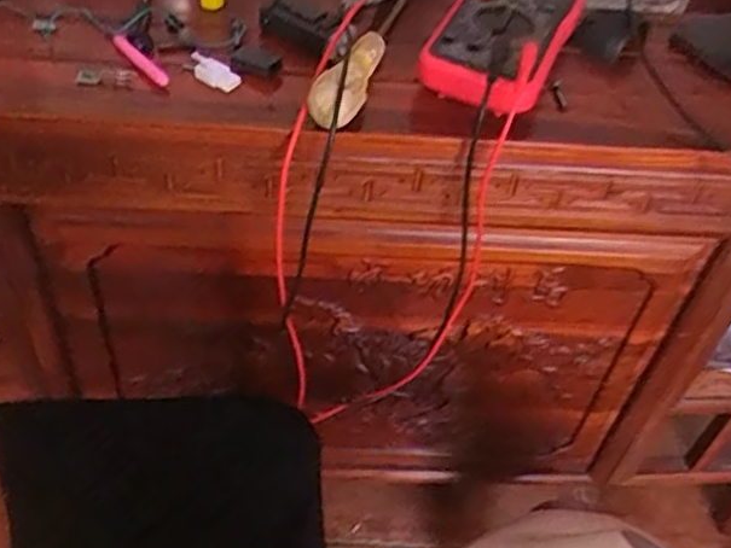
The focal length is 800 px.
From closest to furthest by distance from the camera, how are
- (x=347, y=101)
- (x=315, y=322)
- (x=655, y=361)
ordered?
1. (x=347, y=101)
2. (x=315, y=322)
3. (x=655, y=361)

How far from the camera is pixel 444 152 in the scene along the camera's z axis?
546mm

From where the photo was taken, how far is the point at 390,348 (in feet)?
2.657

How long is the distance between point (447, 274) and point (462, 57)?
23.9 cm

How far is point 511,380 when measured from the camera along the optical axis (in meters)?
0.862

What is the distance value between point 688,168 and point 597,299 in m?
0.238

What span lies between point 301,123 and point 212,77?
0.257 ft

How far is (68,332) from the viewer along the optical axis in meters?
0.773

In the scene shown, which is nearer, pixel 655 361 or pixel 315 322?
pixel 315 322

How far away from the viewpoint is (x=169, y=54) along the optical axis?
1.859 feet

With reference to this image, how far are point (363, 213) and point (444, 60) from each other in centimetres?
12.9

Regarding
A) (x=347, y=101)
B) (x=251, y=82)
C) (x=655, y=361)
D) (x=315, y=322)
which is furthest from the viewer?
(x=655, y=361)

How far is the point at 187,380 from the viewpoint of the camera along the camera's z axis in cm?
86.9

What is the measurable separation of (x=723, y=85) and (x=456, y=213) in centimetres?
21.8

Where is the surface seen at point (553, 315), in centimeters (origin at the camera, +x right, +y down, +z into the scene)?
(18.6, 4.1, 78.8)

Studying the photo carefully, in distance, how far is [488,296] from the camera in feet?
2.483

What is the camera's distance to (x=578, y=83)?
1.967 feet

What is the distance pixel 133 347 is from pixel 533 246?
0.406m

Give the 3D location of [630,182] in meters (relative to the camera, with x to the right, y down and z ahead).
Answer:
(0.191, -0.066, 0.575)

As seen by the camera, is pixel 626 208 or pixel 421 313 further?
pixel 421 313

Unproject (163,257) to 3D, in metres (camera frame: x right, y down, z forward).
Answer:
(-0.175, -0.014, 0.694)

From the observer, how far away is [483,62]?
0.542 m
